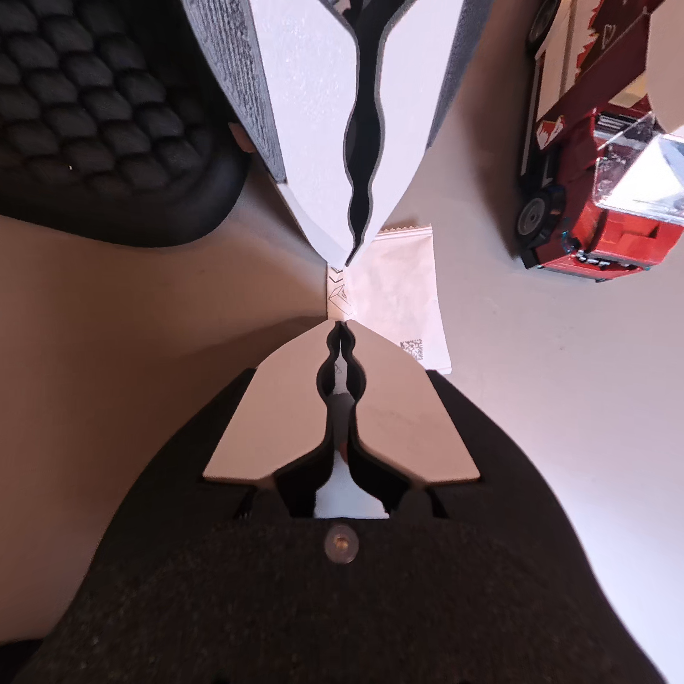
The depth of point (371,367) is ten centimetres.
The depth of point (425,217) is fifteen centimetres.
The depth of point (16,344) is thirteen centimetres.
The depth of point (54,299) is thirteen centimetres.
The depth of point (0,178) is twelve centimetres.
The depth of point (10,243) is thirteen centimetres.
